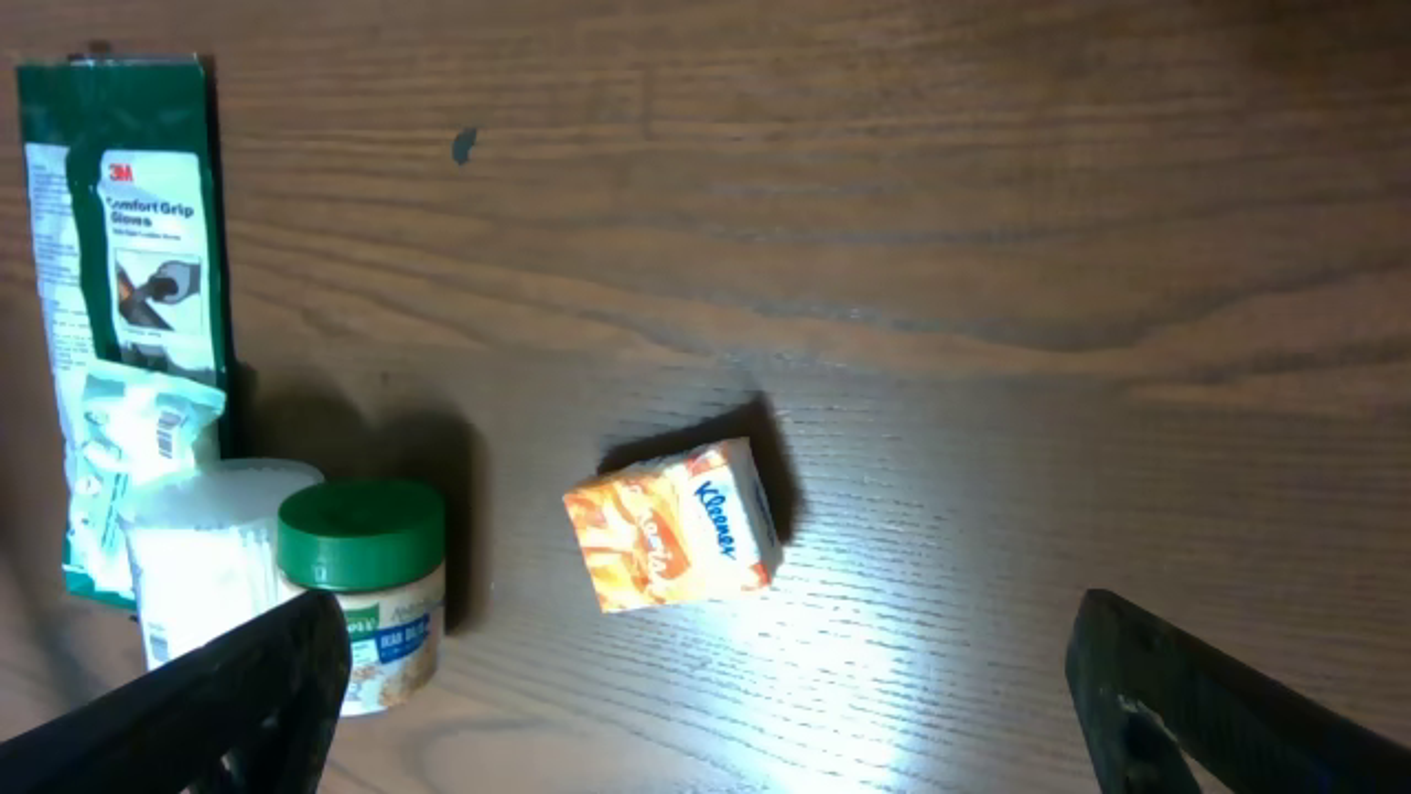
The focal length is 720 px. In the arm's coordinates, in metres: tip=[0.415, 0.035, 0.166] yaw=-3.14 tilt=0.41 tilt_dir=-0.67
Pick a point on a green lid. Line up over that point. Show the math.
Green lid: pixel (360, 541)
Spot straight below the gripper: (858, 410)
Offset right in the picture ≈ -0.181 m
Offset up in the picture ≈ -0.056 m
Picture right, in the arm's axes = (cos(yaw), sin(yaw)) = (cos(-3.14), sin(-3.14)) = (-1.000, -0.002)
Picture up, in the arm's axes = (-sin(yaw), cos(yaw)) = (0.002, -1.000)
Move = offset right × picture right + offset up × picture up = -0.181 × (-1.000, -0.002) + (-0.056) × (0.002, -1.000) = (0.181, 0.056) m
New position = tip + move = (0.415, 0.035) + (0.181, 0.056) = (0.596, 0.091) m
Distance to move = √(0.181² + 0.056²) = 0.189 m
Lined up before moving (within 0.02 m)? 0.189 ≥ 0.02, so no
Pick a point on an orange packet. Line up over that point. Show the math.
Orange packet: pixel (673, 526)
Spot straight below the gripper: (858, 410)
Offset right in the picture ≈ -0.060 m
Offset up in the picture ≈ -0.041 m
Picture right, in the arm's axes = (cos(yaw), sin(yaw)) = (cos(-3.14), sin(-3.14)) = (-1.000, -0.002)
Picture up, in the arm's axes = (-sin(yaw), cos(yaw)) = (0.002, -1.000)
Move = offset right × picture right + offset up × picture up = -0.060 × (-1.000, -0.002) + (-0.041) × (0.002, -1.000) = (0.060, 0.041) m
New position = tip + move = (0.415, 0.035) + (0.060, 0.041) = (0.475, 0.076) m
Distance to move = √(0.060² + 0.041²) = 0.073 m
Lined up before moving (within 0.02 m)? 0.073 ≥ 0.02, so no
